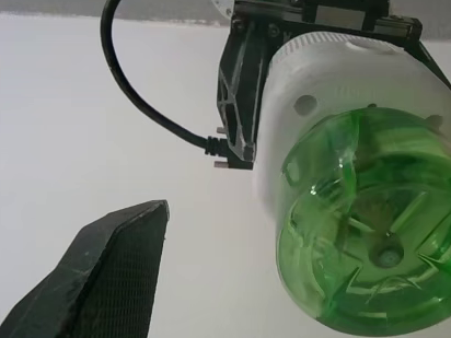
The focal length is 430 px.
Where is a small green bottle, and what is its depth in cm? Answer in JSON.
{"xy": [392, 236], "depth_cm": 8.2}
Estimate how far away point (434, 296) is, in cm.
8.4
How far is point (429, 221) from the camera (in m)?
0.080
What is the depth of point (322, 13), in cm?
16.2
